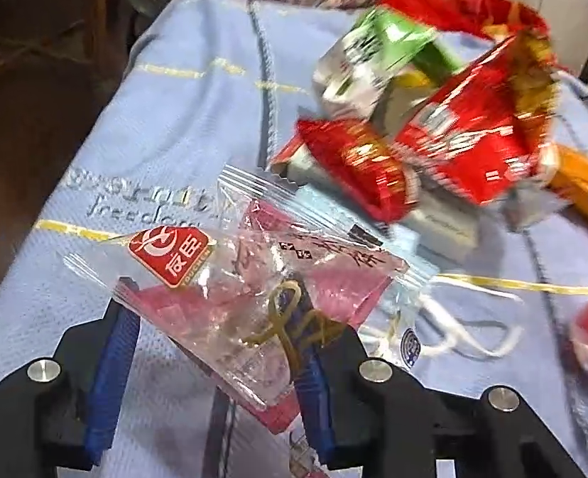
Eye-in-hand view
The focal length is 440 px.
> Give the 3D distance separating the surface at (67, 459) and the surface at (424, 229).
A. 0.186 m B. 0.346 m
A. 0.186 m
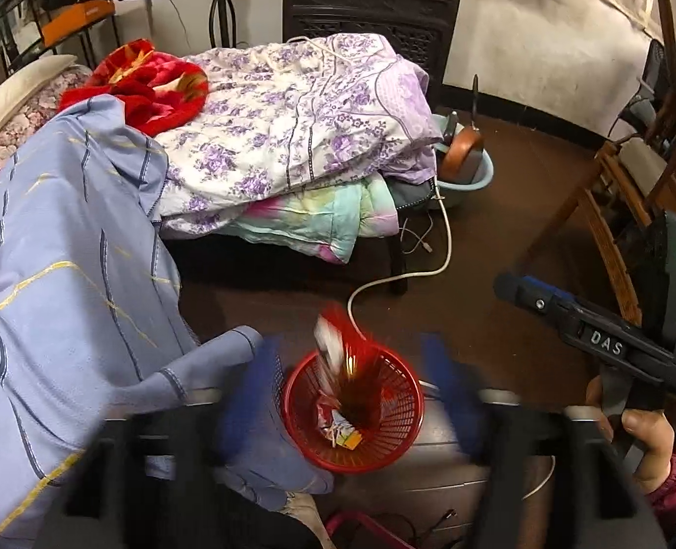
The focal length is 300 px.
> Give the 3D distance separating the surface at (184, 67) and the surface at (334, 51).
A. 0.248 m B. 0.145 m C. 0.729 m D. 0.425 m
D. 0.425 m
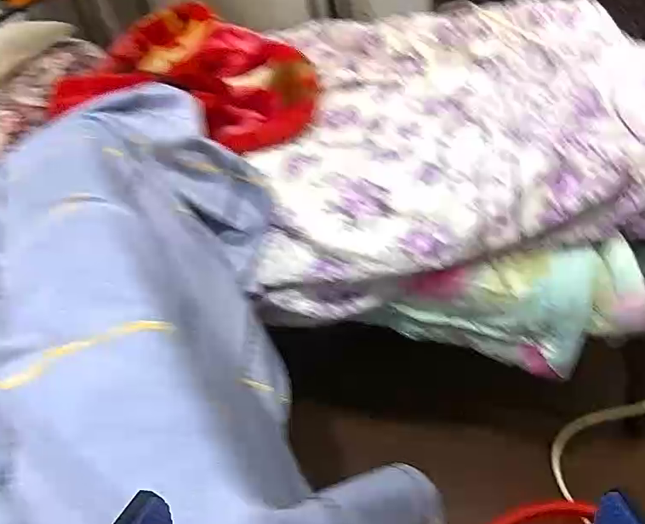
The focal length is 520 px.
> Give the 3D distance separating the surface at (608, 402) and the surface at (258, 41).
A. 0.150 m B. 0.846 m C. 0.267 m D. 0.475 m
B. 0.846 m
